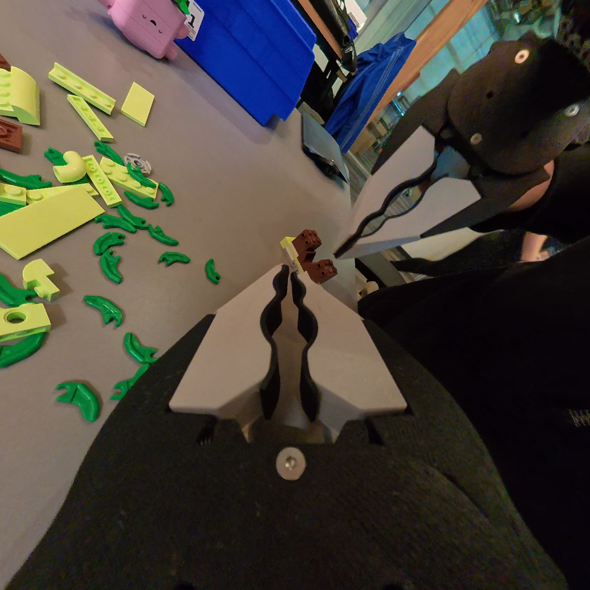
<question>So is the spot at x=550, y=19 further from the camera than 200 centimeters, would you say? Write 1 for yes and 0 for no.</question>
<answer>1</answer>
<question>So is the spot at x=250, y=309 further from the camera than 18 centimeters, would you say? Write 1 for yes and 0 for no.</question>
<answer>0</answer>
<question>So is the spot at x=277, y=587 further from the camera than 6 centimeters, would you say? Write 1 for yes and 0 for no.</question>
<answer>0</answer>
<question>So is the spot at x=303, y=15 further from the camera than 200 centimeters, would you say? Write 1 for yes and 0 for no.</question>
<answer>0</answer>
